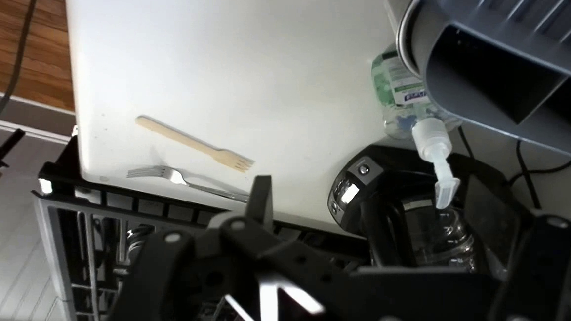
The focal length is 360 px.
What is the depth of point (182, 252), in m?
0.100
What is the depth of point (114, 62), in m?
0.398
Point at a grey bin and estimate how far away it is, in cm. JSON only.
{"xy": [505, 31], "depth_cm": 23.1}
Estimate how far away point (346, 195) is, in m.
0.504
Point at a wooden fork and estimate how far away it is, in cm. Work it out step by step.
Pixel: (226, 157)
Edges: (135, 118), (249, 167)
Size in the image = √((249 − 135)² + (167 − 118)²) = 124 px
Actual size ≈ 16.0 cm
Depth = focal length × actual size / size in the image = 360 × 16.0 / 124 = 46.5 cm
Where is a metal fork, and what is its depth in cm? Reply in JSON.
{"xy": [165, 172], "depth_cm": 52.0}
